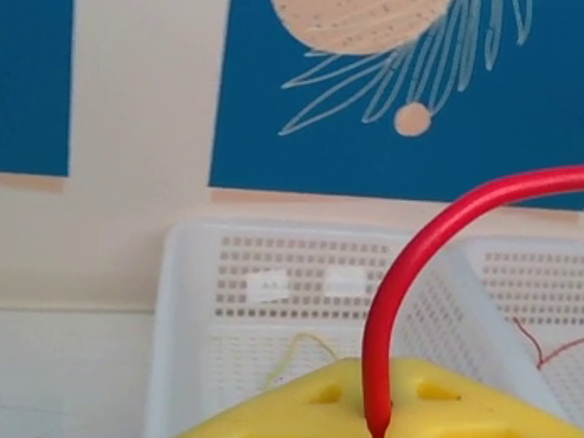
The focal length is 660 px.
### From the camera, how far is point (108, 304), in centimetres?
68.5

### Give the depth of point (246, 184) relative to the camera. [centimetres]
64.8

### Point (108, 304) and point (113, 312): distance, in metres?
0.020

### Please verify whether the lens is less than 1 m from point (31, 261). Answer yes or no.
yes

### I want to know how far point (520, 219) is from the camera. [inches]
27.9

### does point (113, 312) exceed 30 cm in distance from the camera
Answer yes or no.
yes

